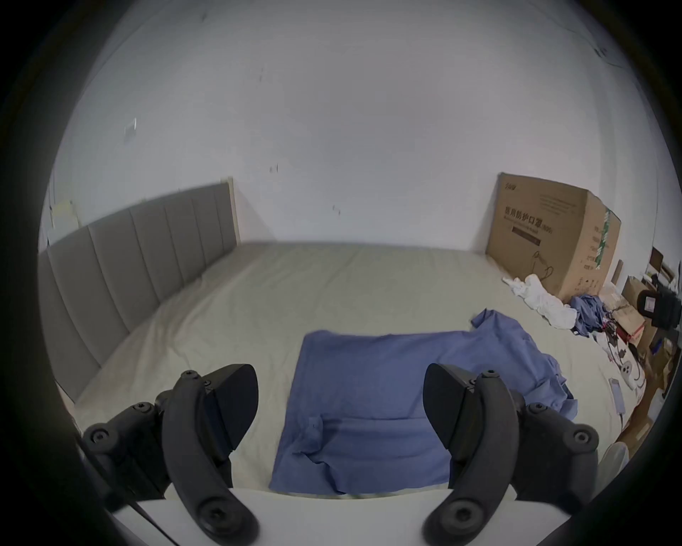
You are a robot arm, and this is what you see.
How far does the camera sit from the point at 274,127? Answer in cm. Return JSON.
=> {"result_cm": 82.3}
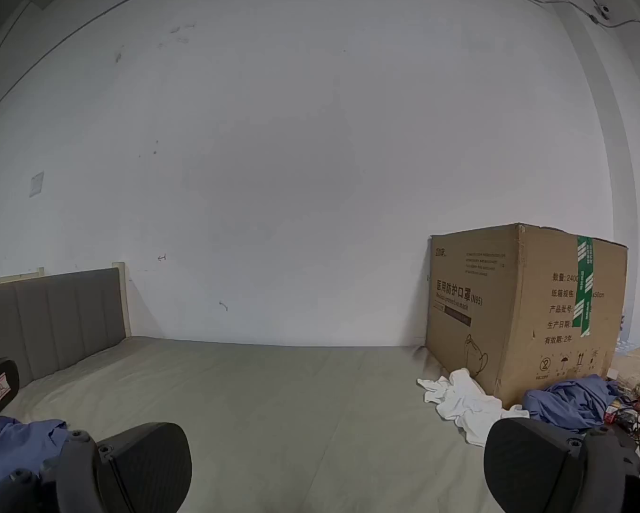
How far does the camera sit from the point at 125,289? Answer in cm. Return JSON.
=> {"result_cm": 117.7}
